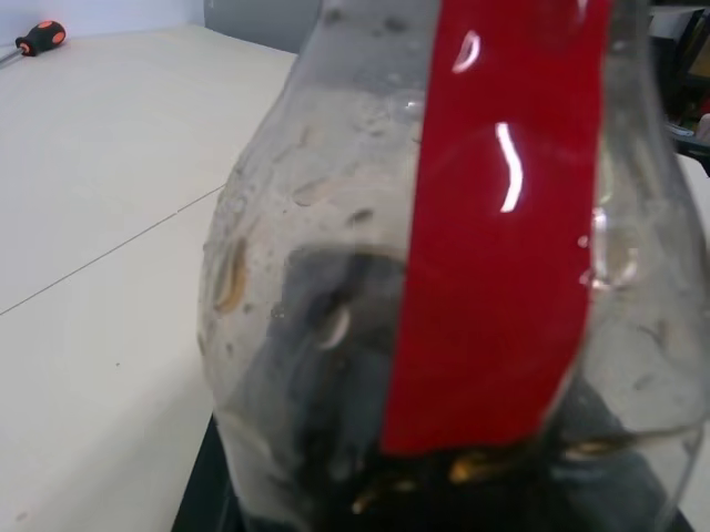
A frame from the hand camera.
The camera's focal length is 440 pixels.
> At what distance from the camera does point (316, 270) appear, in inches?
About 5.5 in
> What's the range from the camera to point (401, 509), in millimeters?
About 68 mm
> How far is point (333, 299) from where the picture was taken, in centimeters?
About 8.7 cm
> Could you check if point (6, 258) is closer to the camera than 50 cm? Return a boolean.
True
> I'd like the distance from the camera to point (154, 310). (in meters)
About 0.217 m
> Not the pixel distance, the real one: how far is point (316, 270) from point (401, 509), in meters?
About 0.084 m
